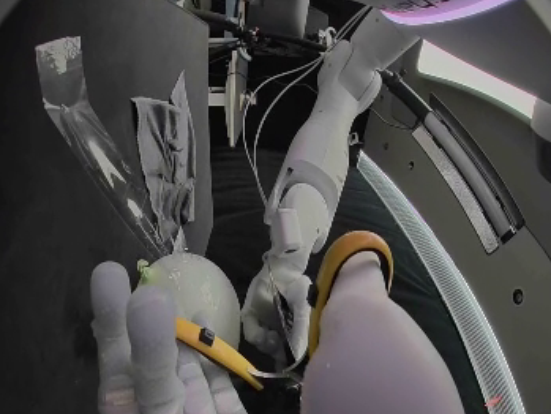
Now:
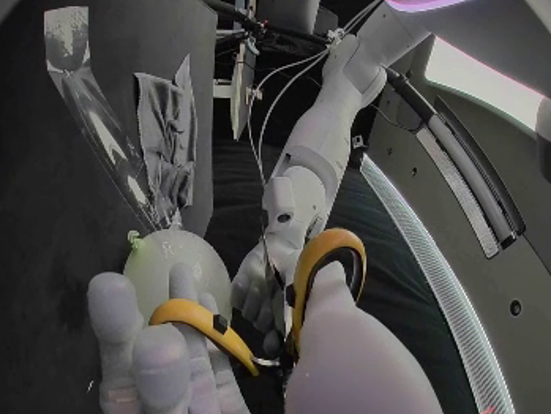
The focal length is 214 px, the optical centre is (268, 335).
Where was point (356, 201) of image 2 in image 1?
[354, 199]
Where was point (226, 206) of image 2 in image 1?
[225, 214]
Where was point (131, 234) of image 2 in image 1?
[140, 264]
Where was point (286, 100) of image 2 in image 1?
[281, 104]
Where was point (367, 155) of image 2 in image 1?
[363, 152]
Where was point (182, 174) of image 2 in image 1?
[183, 192]
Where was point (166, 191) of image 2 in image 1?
[169, 212]
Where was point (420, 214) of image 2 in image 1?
[419, 207]
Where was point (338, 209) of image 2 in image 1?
[337, 209]
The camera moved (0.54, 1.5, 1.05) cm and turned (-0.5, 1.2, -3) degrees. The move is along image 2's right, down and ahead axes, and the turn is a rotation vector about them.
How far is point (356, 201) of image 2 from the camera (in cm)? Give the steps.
Same point in image 1: (354, 199)
Lens distortion: too large to triangulate
Depth by eye ≈ 184.0 cm
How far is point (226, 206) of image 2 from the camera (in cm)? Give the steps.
Same point in image 1: (225, 214)
Lens distortion: too large to triangulate
Depth by eye ≈ 138.3 cm
